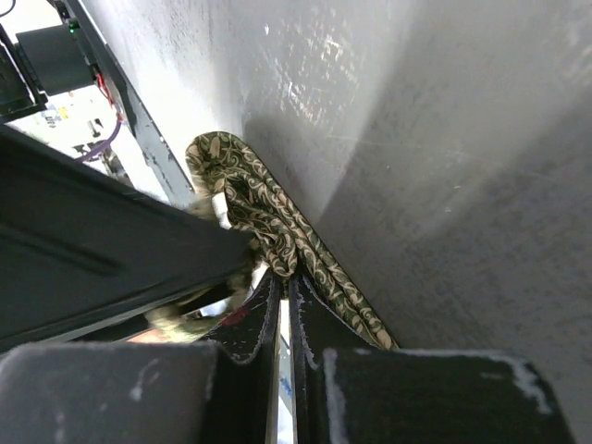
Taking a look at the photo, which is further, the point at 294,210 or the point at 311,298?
the point at 294,210

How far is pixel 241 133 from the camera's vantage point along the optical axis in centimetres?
14.5

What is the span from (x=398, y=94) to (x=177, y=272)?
0.071m

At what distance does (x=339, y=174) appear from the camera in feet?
0.319

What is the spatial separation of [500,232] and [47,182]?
0.111 meters

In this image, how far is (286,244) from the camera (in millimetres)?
126

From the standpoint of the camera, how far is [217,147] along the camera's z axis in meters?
0.143

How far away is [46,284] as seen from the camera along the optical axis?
90 millimetres

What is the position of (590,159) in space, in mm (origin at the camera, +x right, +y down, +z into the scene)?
(37, -8, 45)

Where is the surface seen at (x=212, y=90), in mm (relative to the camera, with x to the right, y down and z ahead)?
(-35, -57, 153)

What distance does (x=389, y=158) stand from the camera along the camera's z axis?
0.077 metres

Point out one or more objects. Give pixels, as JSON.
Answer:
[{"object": "tie", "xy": [268, 222]}]

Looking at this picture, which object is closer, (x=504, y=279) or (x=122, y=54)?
(x=504, y=279)

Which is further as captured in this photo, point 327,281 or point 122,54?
point 122,54

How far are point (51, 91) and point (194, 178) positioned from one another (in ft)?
1.119

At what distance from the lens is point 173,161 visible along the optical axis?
0.303 meters

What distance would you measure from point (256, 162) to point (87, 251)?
6.6cm

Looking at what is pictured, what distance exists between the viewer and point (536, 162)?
0.168 ft
